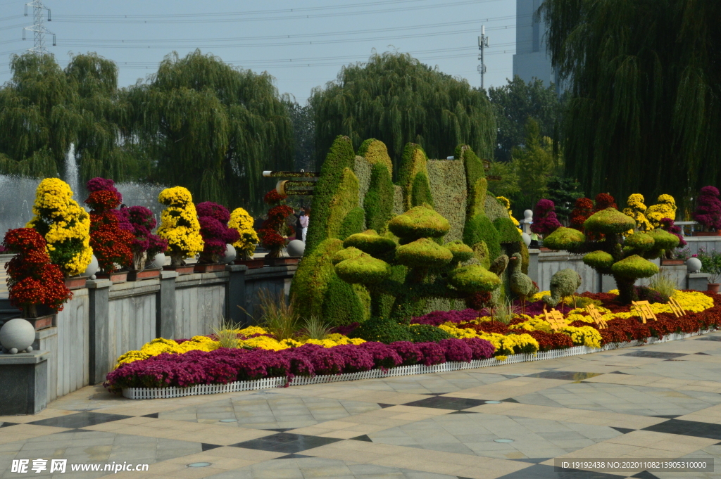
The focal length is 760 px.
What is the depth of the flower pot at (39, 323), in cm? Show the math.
Edge pixels: (24, 319), (53, 314)
Real size ≈ 33.5 cm
Size in the image = √((53 - 24)² + (319 - 314)²) = 29 px
Depth = focal length × real size / size in the image = 760 × 33.5 / 29 = 877.9 cm
